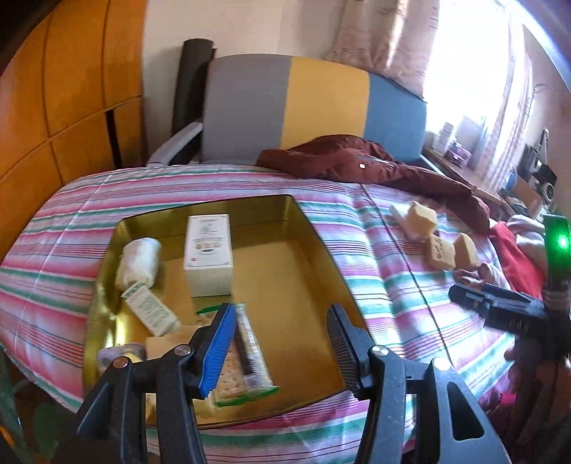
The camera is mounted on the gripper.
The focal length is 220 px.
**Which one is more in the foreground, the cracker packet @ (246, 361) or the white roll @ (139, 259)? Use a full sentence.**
For the cracker packet @ (246, 361) versus the white roll @ (139, 259), closer to the camera is the cracker packet.

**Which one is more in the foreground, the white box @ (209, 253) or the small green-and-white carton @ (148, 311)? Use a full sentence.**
For the white box @ (209, 253) versus the small green-and-white carton @ (148, 311), closer to the camera is the small green-and-white carton.

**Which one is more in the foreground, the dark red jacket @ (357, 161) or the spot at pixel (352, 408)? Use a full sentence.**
For the dark red jacket @ (357, 161) versus the spot at pixel (352, 408), closer to the camera is the spot at pixel (352, 408).

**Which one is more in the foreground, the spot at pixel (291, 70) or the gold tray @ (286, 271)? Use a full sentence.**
For the spot at pixel (291, 70) versus the gold tray @ (286, 271), closer to the camera is the gold tray @ (286, 271).

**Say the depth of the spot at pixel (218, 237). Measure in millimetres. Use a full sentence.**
The distance between the lens and the spot at pixel (218, 237) is 249 millimetres.

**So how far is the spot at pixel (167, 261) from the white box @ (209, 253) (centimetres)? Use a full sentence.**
distance from the spot at pixel (167, 261) to the white box @ (209, 253) is roughly 9.5 centimetres

